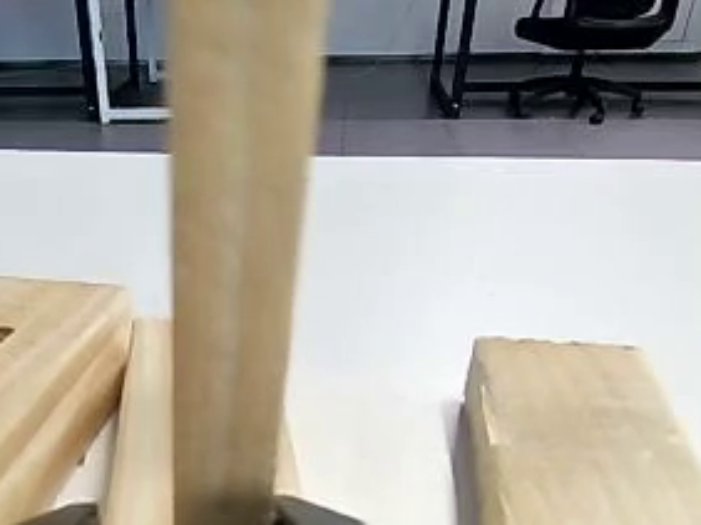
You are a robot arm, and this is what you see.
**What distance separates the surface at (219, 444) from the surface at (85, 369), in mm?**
around 106 millimeters

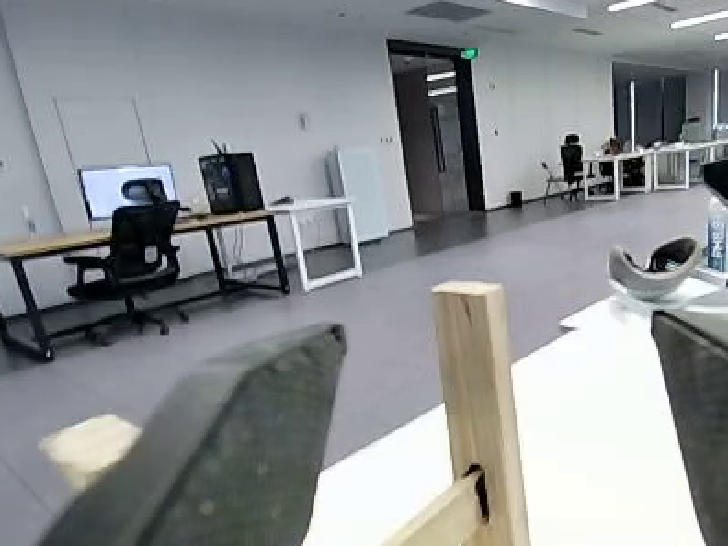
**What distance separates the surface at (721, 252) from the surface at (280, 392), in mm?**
around 943 millimeters

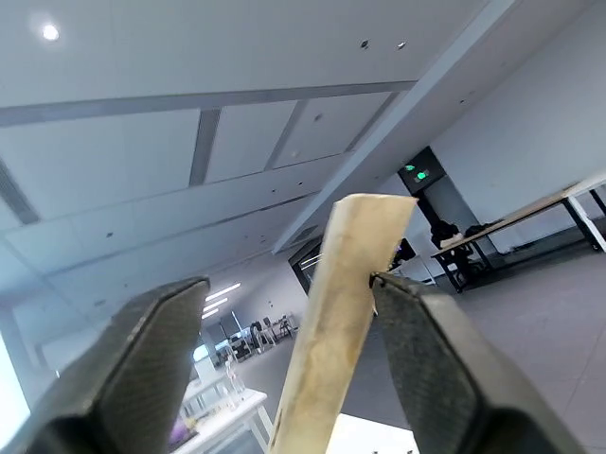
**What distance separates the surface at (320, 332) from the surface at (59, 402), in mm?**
around 77 millimeters

